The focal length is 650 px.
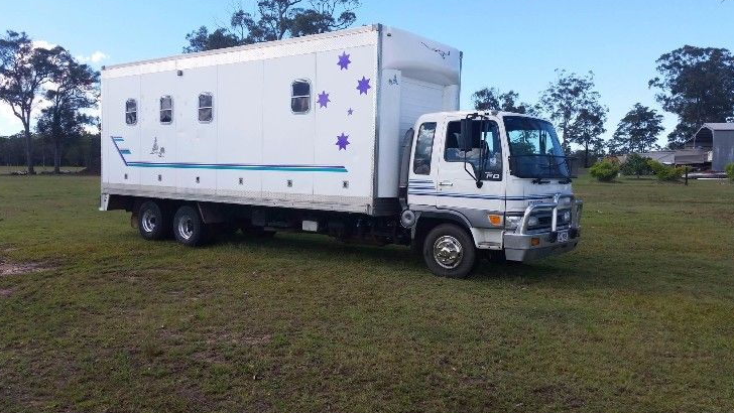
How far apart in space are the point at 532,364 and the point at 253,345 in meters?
2.55

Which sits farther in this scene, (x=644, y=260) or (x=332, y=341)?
(x=644, y=260)

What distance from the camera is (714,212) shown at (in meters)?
20.1

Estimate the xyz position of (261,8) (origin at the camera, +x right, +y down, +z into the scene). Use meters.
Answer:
(-7.90, -14.86, 49.08)

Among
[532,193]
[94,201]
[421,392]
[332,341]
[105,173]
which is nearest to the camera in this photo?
[421,392]

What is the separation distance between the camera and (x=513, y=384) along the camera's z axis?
520 cm

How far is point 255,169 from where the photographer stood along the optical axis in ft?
36.0

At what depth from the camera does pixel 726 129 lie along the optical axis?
53726 millimetres

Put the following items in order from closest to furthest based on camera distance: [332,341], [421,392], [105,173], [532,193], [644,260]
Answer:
1. [421,392]
2. [332,341]
3. [532,193]
4. [644,260]
5. [105,173]

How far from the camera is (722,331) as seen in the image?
668 cm

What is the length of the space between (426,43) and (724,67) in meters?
83.0

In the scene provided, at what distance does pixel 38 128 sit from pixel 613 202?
208ft

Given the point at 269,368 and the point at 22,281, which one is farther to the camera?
the point at 22,281

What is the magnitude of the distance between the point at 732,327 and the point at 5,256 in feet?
35.2

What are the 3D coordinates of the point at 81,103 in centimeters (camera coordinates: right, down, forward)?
(-3079, -1114, 7053)

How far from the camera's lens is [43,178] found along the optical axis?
48.5 metres

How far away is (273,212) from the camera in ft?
37.5

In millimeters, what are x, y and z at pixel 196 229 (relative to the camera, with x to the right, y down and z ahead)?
(-3175, 421, 12162)

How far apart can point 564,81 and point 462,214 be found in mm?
70137

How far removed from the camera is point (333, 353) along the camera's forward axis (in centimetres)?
591

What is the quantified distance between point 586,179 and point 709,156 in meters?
19.1

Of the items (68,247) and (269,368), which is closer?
(269,368)

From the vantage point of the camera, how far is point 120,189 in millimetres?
13476
